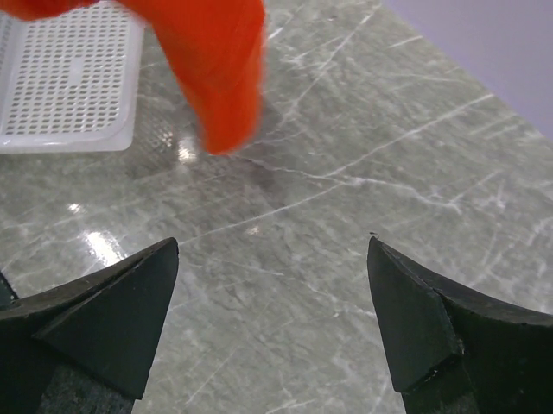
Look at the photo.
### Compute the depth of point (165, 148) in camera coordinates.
about 0.487m

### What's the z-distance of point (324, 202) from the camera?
about 0.472m

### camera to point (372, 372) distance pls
about 0.411m

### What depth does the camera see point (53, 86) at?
about 0.511m

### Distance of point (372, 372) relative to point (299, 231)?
about 0.195m

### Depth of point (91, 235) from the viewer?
about 0.447m

